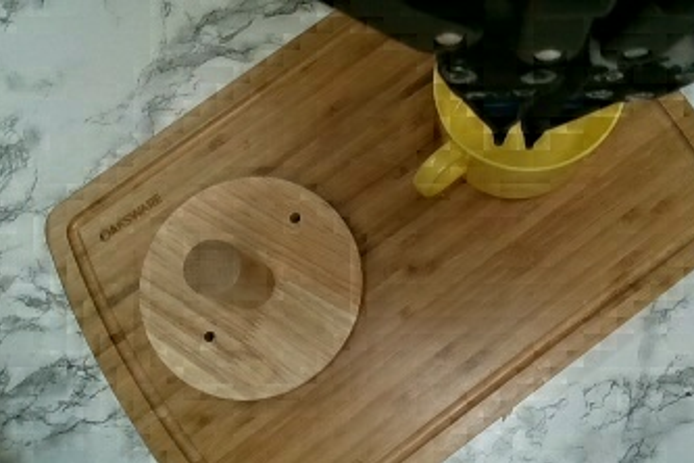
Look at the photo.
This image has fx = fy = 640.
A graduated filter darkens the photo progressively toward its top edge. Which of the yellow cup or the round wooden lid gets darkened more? the yellow cup
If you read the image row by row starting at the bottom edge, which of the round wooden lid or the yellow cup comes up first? the round wooden lid
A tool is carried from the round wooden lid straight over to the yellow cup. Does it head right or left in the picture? right
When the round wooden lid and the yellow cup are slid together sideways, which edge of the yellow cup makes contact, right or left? left
